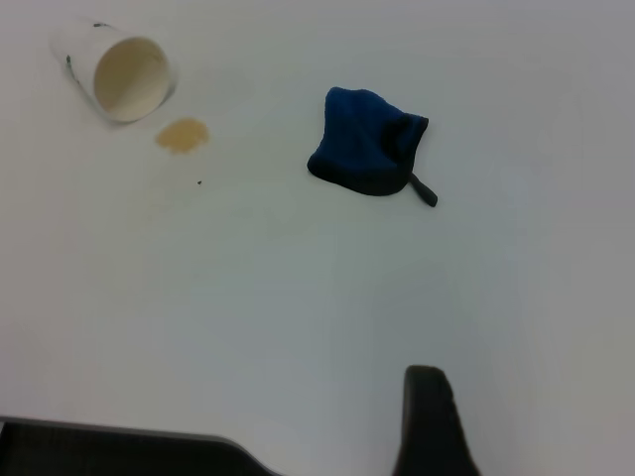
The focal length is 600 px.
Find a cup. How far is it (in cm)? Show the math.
Position in the image: (120, 68)
Endpoints: (82, 87), (144, 37)
Size in the image = √((144 − 82)² + (87 − 37)²) = 80 px
Actual size ≈ 7.8 cm
Distance from the camera = focal length × actual size ÷ size in the image = 600 × 7.8 ÷ 80 = 58.5 cm
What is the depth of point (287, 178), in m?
0.588
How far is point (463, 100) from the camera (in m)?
0.639
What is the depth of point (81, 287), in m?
0.527
